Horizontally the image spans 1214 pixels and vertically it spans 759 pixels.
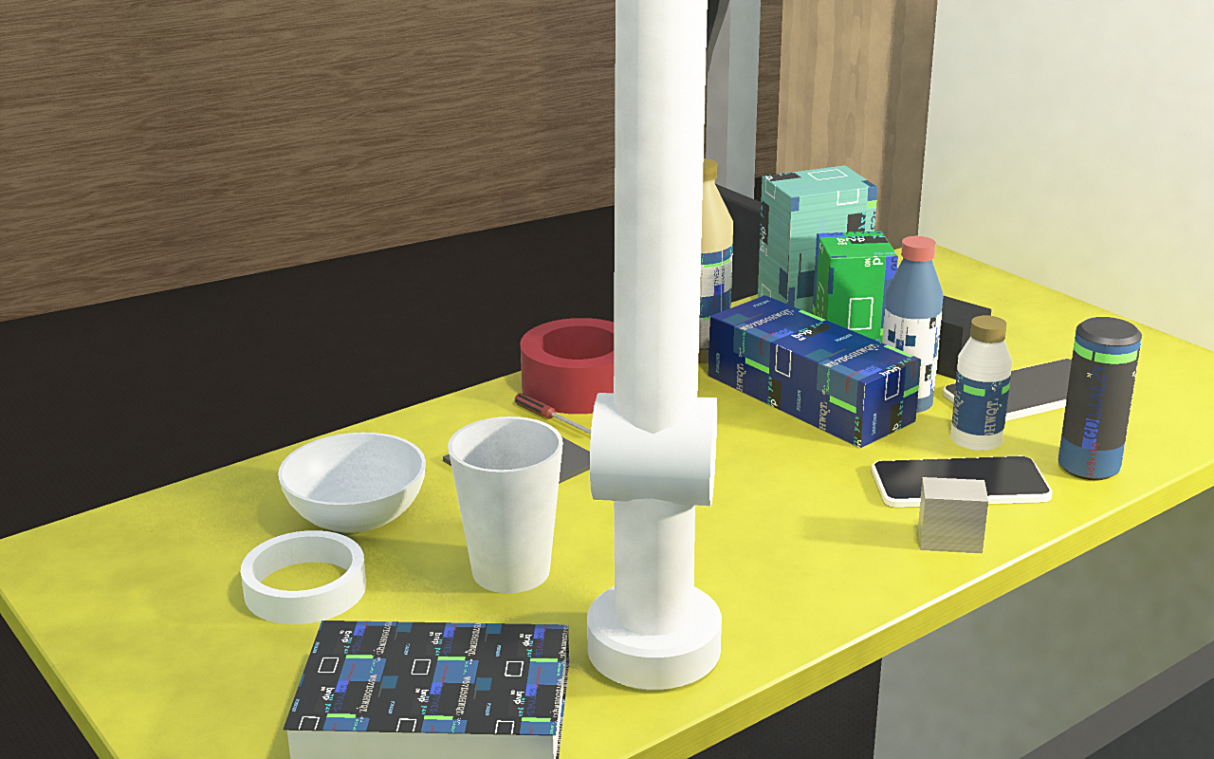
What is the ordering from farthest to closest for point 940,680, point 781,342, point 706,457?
point 940,680
point 781,342
point 706,457

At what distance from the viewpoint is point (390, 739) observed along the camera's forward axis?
999 millimetres

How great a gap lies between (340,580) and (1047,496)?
587 mm

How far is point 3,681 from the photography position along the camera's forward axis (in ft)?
8.662

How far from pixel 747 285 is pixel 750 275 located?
0.080ft

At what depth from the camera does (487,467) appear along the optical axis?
3.976 feet

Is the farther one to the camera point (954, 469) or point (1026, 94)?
point (1026, 94)

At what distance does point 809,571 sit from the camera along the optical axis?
121.3 centimetres

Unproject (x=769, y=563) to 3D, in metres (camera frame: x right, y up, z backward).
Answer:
(0.128, -0.145, -1.225)

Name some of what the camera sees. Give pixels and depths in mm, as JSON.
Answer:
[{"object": "screwdriver", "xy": [543, 410], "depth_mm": 1442}, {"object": "box", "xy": [854, 280], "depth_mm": 1481}]

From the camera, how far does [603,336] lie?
59.58 inches

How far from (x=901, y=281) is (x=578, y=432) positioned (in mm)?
324

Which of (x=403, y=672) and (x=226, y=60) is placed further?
(x=226, y=60)

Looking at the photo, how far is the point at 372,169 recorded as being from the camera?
4.299 meters

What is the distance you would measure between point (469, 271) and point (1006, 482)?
304.6cm

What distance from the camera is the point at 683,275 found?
3.216 feet

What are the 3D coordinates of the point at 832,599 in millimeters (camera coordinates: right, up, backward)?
(171, -167, -1180)

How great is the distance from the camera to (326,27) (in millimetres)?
4081
